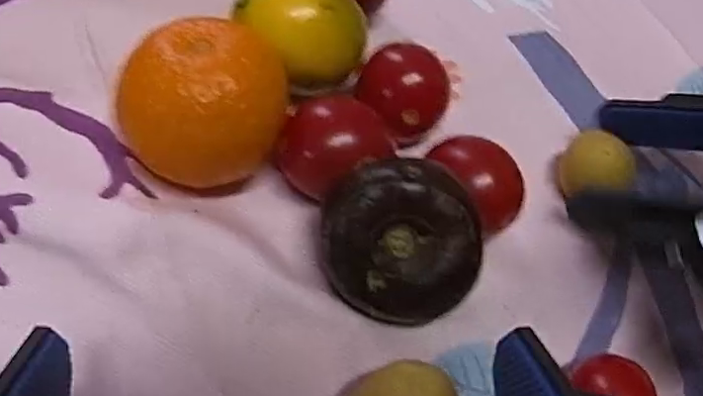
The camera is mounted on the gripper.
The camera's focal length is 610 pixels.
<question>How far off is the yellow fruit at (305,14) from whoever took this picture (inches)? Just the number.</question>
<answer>6.8</answer>
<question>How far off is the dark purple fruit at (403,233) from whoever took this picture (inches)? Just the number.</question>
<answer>5.6</answer>
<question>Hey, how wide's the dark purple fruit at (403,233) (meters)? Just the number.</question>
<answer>0.039</answer>
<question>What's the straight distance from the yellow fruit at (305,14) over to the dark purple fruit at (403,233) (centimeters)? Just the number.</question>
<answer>7.0</answer>
